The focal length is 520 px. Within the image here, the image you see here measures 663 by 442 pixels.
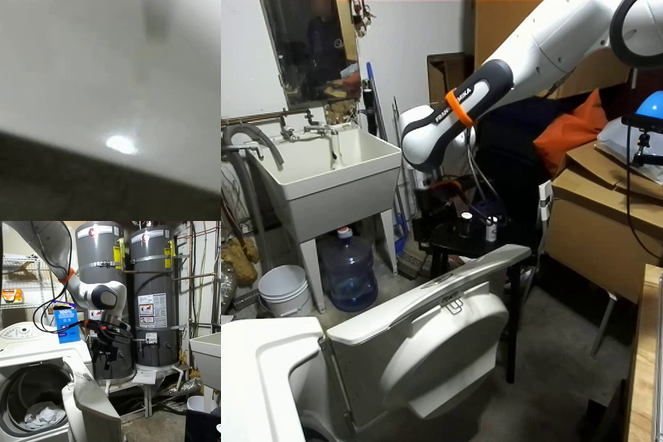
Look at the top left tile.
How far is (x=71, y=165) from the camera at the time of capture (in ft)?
3.535

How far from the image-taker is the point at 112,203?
1069mm

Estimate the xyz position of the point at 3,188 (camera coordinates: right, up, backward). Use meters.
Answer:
(-0.217, -0.160, -1.075)

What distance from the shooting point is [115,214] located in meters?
1.067

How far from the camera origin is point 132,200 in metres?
1.069

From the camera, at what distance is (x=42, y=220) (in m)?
1.068

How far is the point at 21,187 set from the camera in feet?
3.527

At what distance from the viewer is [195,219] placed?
106.5 cm

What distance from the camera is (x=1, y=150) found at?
1.081 meters

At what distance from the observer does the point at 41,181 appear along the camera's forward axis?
107.5cm
